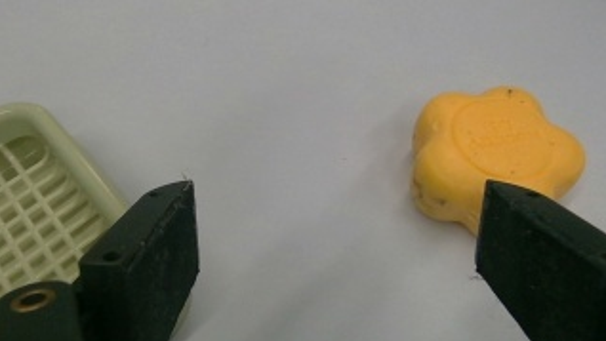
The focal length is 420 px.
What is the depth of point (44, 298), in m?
0.07
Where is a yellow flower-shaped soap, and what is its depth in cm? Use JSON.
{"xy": [484, 136], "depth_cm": 15.5}
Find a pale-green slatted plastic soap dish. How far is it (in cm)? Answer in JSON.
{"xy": [6, 204], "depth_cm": 17.2}
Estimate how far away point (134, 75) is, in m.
0.23
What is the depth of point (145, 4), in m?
0.26
